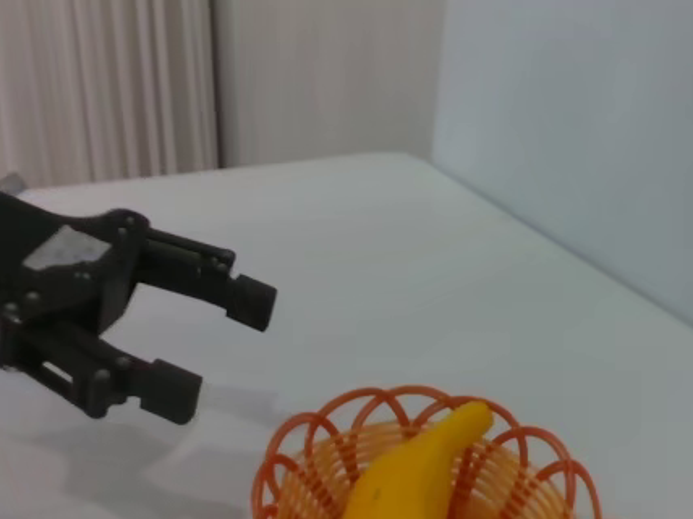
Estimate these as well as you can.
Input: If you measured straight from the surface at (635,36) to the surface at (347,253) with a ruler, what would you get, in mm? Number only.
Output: 221
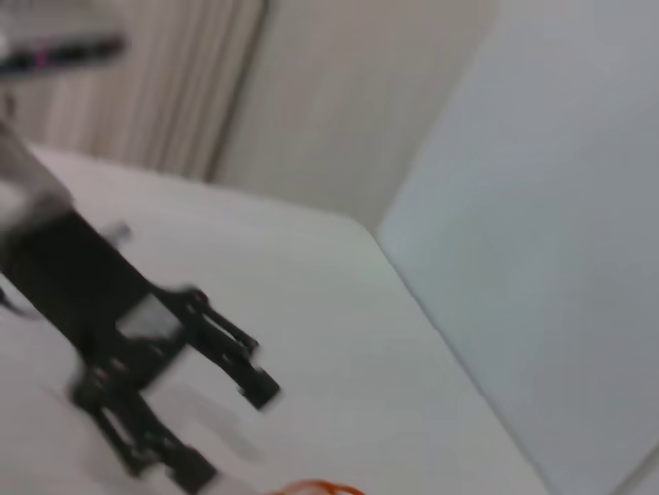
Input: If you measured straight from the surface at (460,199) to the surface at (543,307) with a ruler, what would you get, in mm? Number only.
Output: 158
